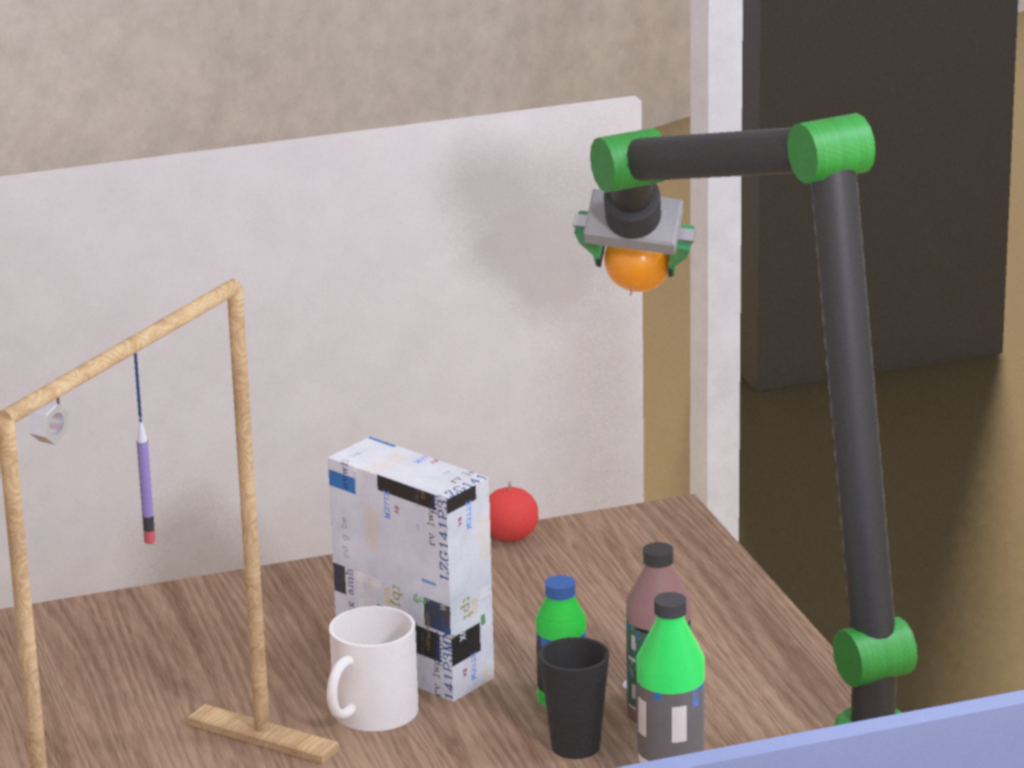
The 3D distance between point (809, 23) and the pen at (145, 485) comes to 2.8 meters.
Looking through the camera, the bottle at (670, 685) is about 2.9 meters away.
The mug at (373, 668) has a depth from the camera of 3.0 meters.
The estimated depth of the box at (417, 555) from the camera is 3.1 meters.
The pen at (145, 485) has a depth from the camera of 2.8 meters.
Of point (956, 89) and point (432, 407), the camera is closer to point (432, 407).
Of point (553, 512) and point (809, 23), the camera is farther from point (809, 23).
